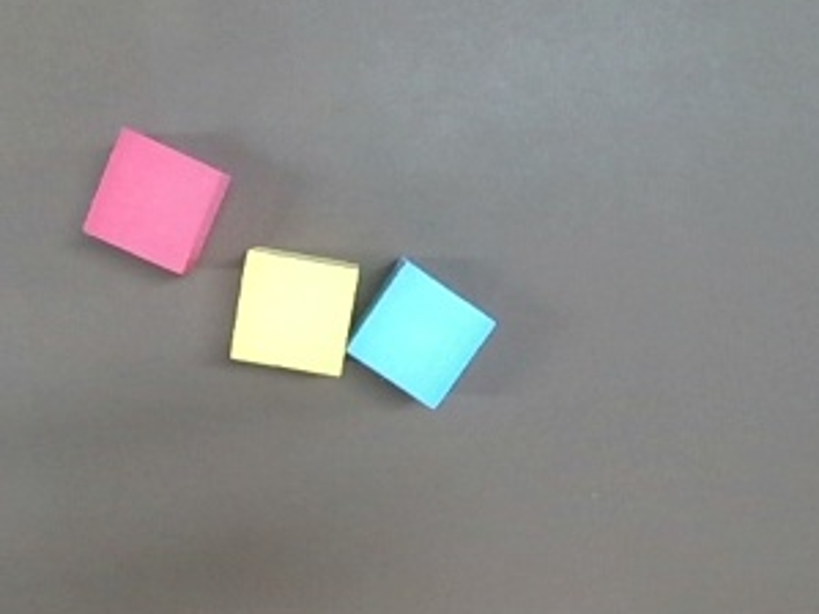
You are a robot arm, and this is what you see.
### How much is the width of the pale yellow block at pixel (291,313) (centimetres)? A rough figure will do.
6 centimeters

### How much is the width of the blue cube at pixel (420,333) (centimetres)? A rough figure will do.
6 centimeters

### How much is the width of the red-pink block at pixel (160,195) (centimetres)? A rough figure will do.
6 centimeters

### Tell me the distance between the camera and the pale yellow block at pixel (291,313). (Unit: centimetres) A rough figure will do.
58 centimeters

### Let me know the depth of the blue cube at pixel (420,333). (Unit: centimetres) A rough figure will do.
58 centimeters

